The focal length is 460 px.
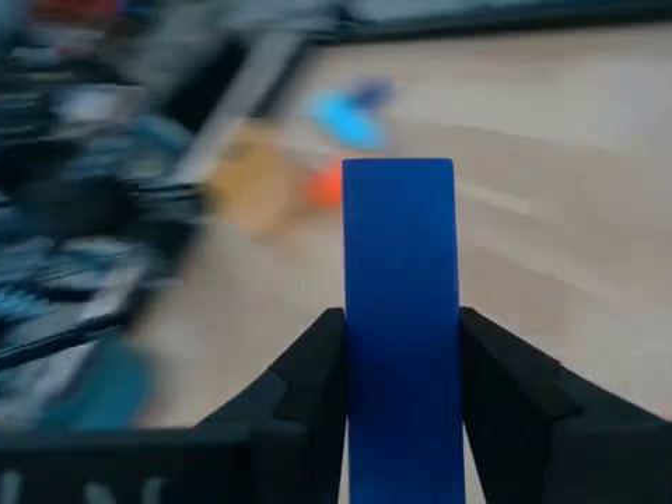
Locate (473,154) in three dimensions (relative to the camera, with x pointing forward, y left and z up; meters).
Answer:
(0.367, -0.114, 0.081)

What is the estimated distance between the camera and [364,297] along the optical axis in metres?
0.09

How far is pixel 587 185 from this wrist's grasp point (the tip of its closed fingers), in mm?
224

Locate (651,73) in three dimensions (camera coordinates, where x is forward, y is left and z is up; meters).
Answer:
(0.279, -0.206, 0.116)

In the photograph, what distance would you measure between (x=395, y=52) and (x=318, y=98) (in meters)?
0.13

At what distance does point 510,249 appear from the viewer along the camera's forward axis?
0.29 meters

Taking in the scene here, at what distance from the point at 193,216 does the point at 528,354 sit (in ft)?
2.18

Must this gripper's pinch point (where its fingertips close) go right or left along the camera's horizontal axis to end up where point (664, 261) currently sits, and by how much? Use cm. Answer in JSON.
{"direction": "right", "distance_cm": 15.0}

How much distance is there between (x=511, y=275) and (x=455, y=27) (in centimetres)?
31.5

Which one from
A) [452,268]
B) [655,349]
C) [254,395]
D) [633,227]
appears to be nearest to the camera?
[254,395]

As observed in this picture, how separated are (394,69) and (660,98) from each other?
1.039ft

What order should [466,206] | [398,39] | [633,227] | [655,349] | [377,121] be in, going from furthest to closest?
[398,39] → [377,121] → [466,206] → [633,227] → [655,349]

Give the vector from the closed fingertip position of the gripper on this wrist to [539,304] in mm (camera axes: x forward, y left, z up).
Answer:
(148, -102, -13)

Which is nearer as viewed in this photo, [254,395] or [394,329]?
[254,395]

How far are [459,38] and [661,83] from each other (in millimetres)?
244

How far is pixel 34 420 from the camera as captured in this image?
0.65 metres

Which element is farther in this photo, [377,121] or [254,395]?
[377,121]

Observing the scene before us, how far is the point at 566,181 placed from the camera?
11.29 inches

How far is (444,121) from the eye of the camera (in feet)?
1.37

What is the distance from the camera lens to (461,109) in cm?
40.8

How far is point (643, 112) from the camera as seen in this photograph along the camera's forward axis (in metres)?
0.27

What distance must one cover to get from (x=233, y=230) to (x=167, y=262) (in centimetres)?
13.2

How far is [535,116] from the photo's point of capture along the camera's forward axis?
337 millimetres

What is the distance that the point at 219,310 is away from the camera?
1.775 feet

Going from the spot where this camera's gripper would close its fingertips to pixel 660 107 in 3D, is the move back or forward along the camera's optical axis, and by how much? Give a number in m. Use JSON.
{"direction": "forward", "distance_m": 0.154}

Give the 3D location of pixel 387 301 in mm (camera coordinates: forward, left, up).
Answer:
(93, -11, -10)

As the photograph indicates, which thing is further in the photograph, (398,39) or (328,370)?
(398,39)
